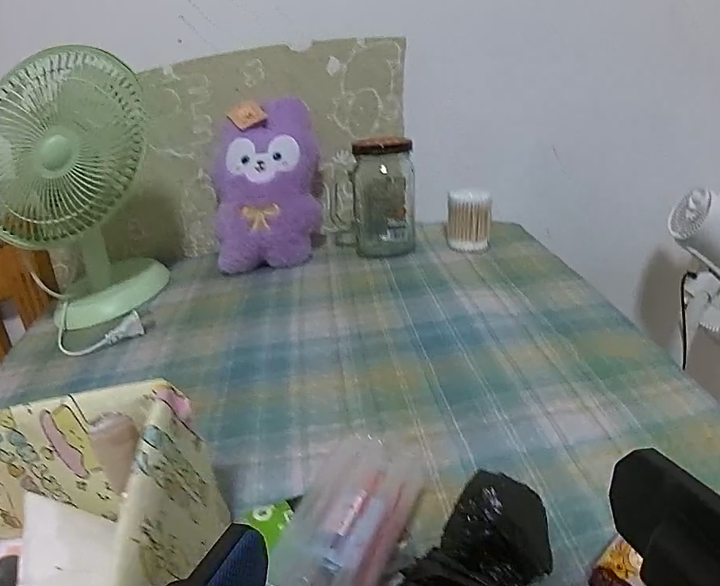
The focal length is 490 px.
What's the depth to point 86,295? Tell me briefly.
Approximately 57.5 centimetres.
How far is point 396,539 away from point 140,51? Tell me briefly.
67.7 centimetres
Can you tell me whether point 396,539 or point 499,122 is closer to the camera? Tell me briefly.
Looks like point 396,539.
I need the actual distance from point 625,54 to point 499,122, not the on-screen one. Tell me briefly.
I'd say 24.4 centimetres.
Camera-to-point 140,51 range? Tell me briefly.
Around 57.5 centimetres.
